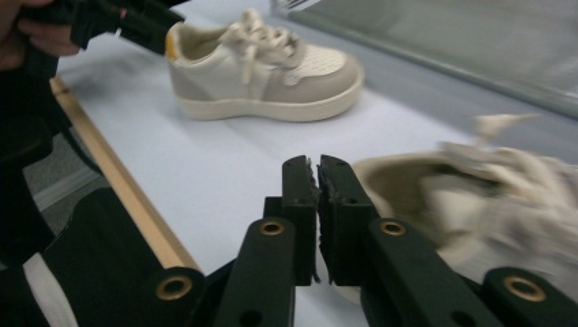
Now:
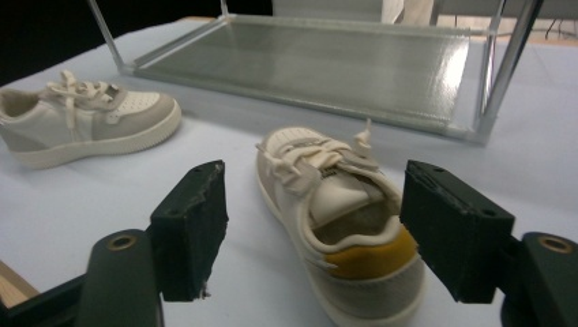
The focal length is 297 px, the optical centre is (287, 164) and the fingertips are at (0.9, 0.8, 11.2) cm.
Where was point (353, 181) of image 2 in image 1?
out of view
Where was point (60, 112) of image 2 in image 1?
[238, 62]
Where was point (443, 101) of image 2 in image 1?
out of view
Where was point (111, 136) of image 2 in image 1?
[282, 100]
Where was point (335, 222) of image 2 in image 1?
out of view
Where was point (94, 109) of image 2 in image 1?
[274, 64]
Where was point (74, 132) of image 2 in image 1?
[246, 88]
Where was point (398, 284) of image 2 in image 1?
out of view
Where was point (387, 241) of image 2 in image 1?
out of view
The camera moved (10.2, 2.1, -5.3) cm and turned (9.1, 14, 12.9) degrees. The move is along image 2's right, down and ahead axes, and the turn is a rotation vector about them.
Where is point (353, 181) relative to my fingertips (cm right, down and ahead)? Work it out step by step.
In image 1: out of view, so can't triangulate
Estimated depth ≈ 16.3 cm
Right of the camera = (x − centre x) × depth / focal length = (353 − 287) × 16.3 / 297 = 3.6 cm
Down from the camera = (y − centre y) × depth / focal length = (181 − 164) × 16.3 / 297 = 0.9 cm
From the fingertips = (right, down, depth) − fingertips = (3.6, 0.9, 16.3) − (0.9, 0.8, 11.2) = (2.7, 0.1, 5.1) cm
Would the fingertips close on that exact spot? no
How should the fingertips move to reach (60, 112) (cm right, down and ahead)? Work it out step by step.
In image 1: (238, 62)
Lens distortion: small
Without the rotation = (238, 62) rotated by (-9.1, -14, -12.9) degrees = (145, 128)
Shift in x = 145 − 60 = 85 px
Pixels from centre = 145 − 287 = -142 px
Depth = (focal length × move right − pixels from centre × move ahead) / shift = (297 × 10.2 − (-142) × (-5.3)) / 85 = (3029.4 − 752.6) / 85 = 2276.8 / 85 = 26.8 cm
Right of the camera ≈ -20.7 cm
Down from the camera ≈ -4.7 cm
From the fingertips = (right, down, depth) − fingertips = (-20.7, -4.7, 26.8) − (0.9, 0.8, 11.2) = (-21.6, -5.5, 15.6) cm
Would the fingertips close on that exact spot? no
